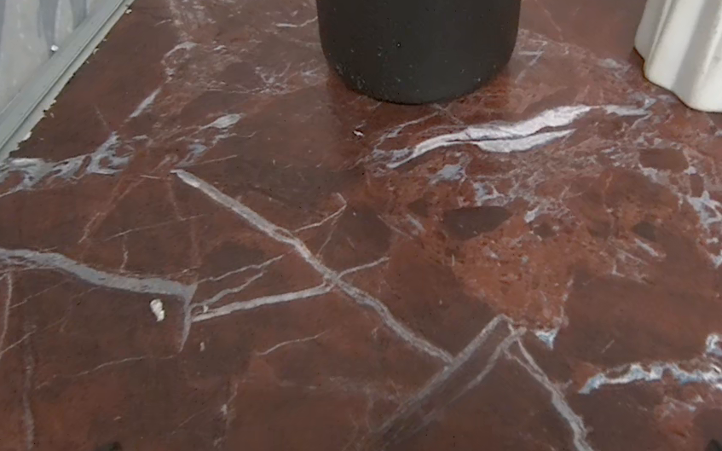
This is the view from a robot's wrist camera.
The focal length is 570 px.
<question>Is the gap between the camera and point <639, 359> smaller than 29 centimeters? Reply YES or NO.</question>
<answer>YES</answer>
